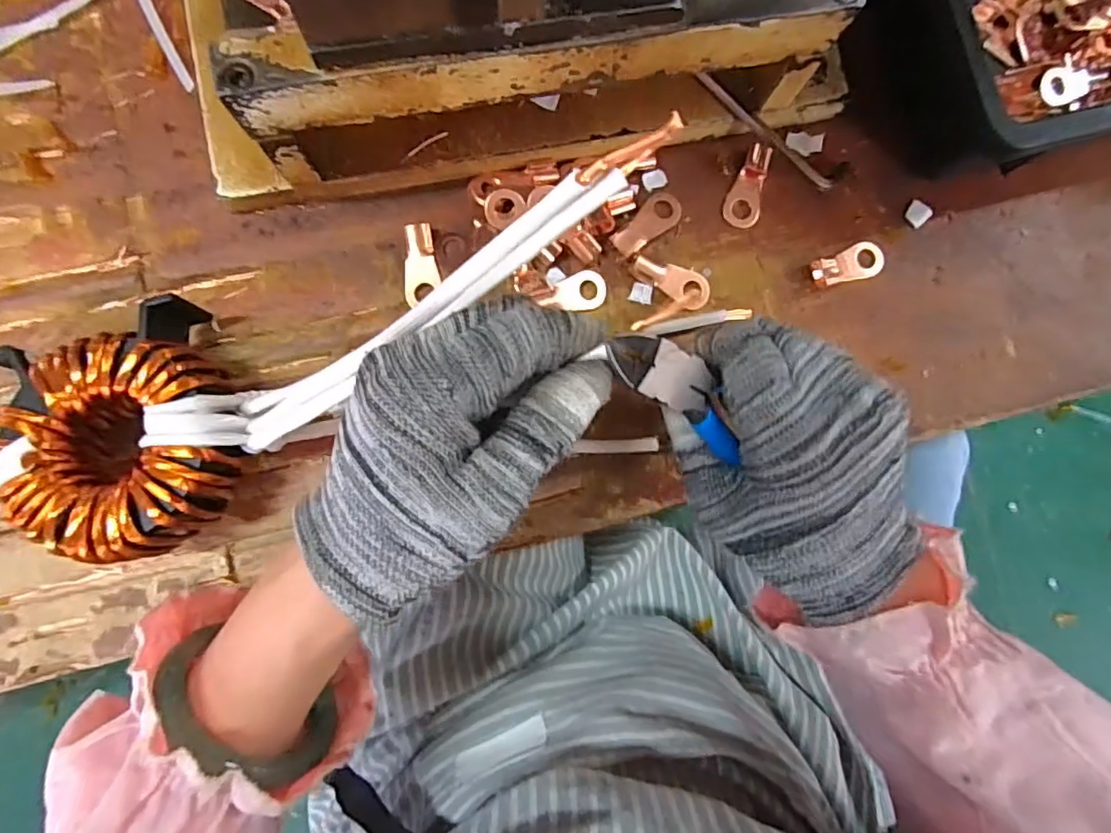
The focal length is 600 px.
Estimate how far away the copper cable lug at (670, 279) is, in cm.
30.1
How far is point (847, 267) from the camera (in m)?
0.305
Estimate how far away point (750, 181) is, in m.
0.306
